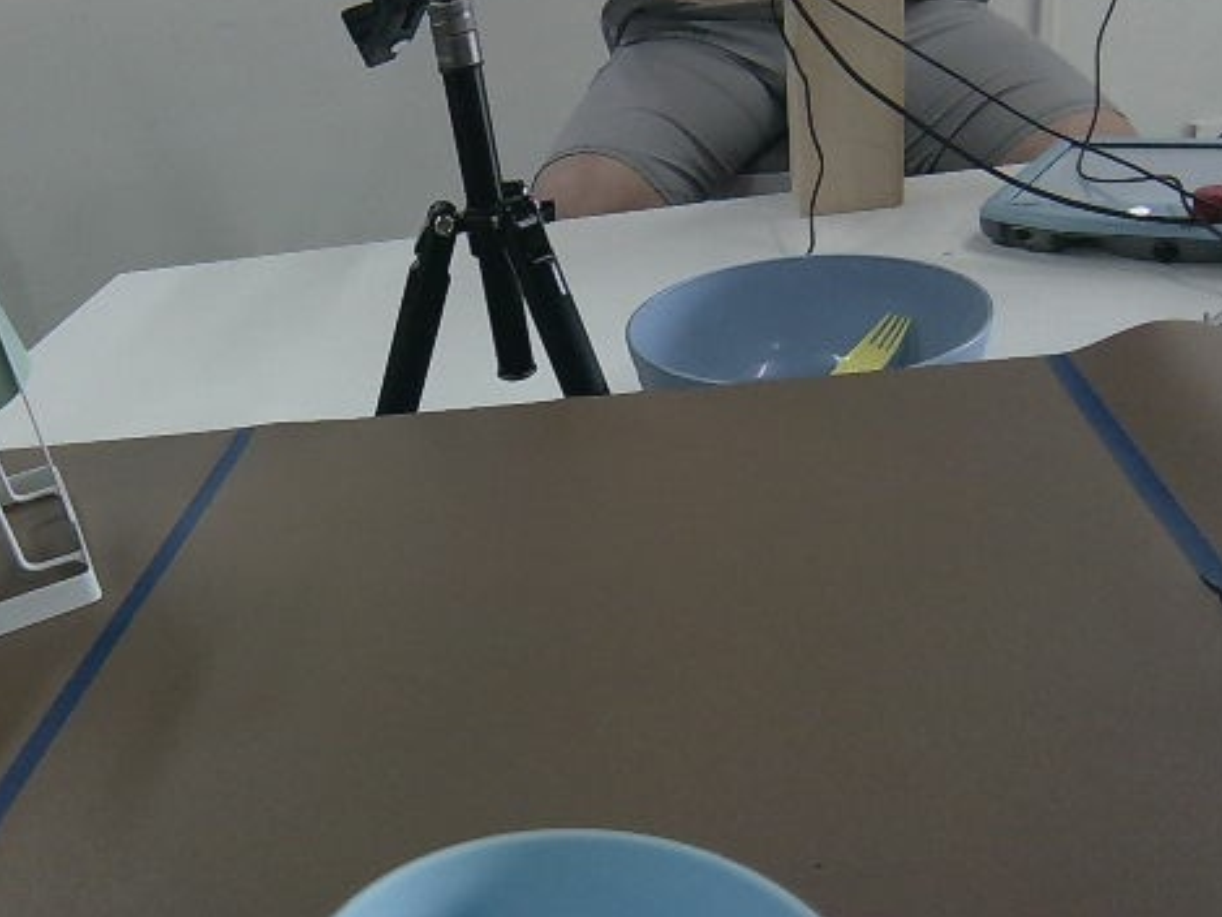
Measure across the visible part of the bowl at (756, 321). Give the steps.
Real size ~ 19.7 cm
Opposite edges: (626, 333), (992, 300)
Size in pixels = sqrt((992 - 626)**2 + (333 - 300)**2) = 367 px
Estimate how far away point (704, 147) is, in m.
1.356
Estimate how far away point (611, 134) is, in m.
1.303
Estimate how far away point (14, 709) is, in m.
0.446
